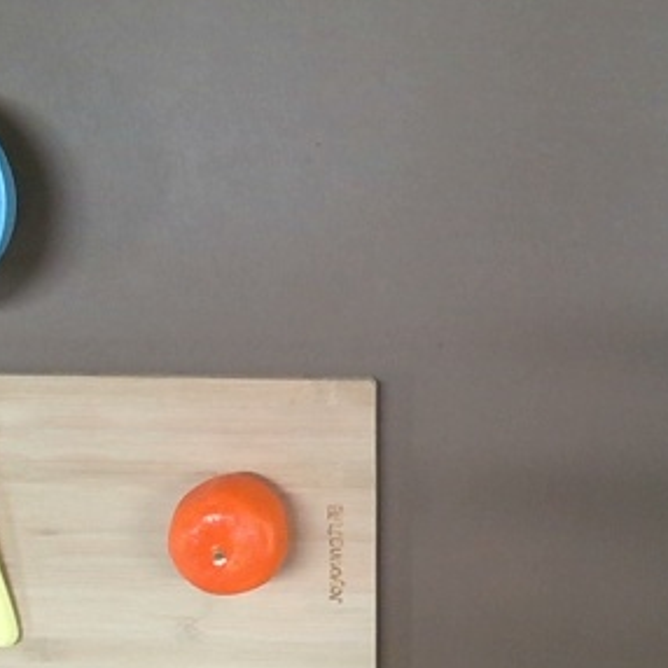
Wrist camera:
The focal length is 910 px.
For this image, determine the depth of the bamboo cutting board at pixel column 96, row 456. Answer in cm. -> It's 60.2 cm away.
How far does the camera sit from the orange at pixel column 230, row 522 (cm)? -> Roughly 55.0 cm.
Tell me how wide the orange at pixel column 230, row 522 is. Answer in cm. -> About 7.3 cm across.
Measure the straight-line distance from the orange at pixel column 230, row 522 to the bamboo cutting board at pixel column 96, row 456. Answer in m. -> Approximately 0.118 m.
